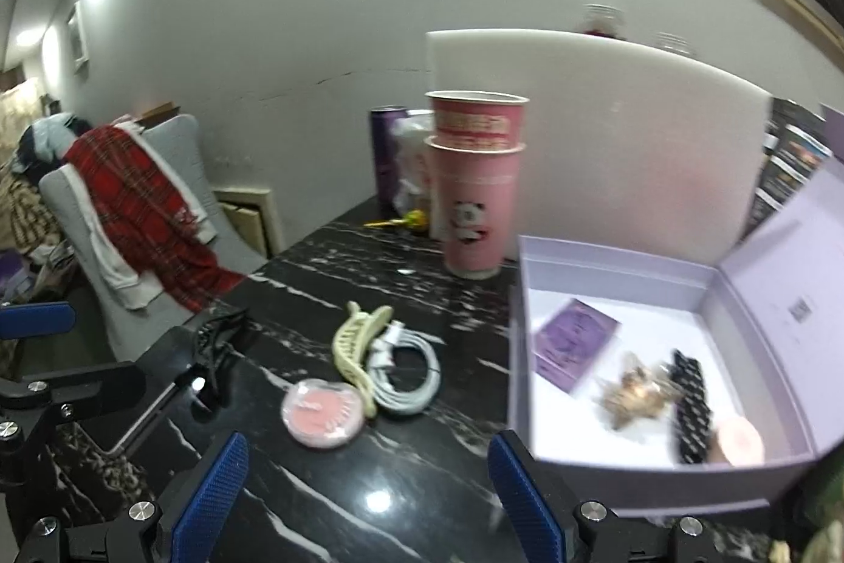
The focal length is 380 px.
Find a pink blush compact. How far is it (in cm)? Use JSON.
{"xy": [322, 415], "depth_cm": 24.4}
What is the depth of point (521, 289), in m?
0.275
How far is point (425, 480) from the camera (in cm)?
20.9
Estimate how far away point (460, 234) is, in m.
0.330
